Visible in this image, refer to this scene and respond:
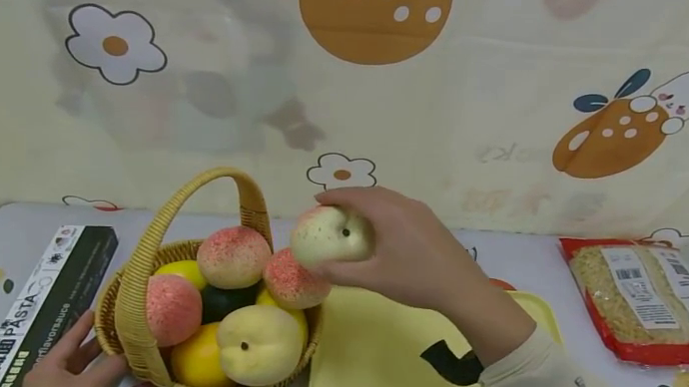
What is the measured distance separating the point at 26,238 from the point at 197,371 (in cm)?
36.3

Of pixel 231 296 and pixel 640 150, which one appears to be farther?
pixel 640 150

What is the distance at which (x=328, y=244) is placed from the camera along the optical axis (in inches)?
15.81

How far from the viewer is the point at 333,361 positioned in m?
0.549

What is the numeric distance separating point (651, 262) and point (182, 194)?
626 mm

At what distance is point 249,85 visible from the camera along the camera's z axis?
534 millimetres

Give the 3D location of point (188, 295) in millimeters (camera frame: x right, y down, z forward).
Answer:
(-146, 107, 456)

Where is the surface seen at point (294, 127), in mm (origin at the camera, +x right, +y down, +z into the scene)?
(-58, -84, 579)

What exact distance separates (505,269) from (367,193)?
381 millimetres

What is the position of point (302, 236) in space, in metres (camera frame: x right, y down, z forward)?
(-0.036, 0.040, 0.412)

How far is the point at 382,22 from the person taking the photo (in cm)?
46.6

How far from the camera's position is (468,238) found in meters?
0.728

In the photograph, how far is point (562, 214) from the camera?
0.712 meters

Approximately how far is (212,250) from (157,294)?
83mm

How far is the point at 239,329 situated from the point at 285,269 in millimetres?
82

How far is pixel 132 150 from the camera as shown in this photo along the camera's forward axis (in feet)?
2.071

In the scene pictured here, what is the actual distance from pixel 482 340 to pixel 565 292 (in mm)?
388

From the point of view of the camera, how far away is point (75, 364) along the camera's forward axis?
1.484 feet

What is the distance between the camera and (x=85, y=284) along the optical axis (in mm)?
579
